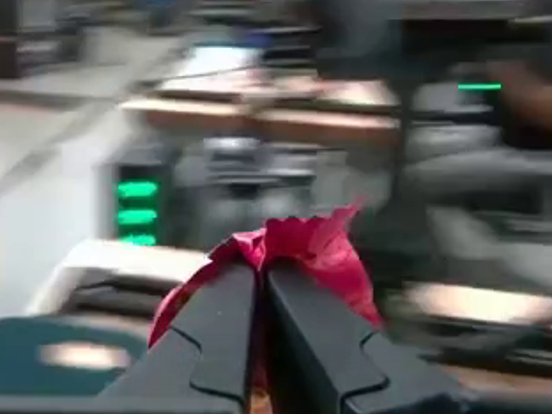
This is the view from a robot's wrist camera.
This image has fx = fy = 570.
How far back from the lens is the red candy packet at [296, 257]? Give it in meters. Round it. 0.10 meters.
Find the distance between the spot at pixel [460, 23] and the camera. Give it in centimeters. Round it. 26 centimeters.
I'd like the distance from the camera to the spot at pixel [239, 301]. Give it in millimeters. 84 millimeters.
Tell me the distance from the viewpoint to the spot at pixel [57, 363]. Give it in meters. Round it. 0.49 meters.
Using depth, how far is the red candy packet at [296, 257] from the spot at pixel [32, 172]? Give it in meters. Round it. 3.52 meters.
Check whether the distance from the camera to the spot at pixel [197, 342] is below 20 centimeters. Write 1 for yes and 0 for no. 1
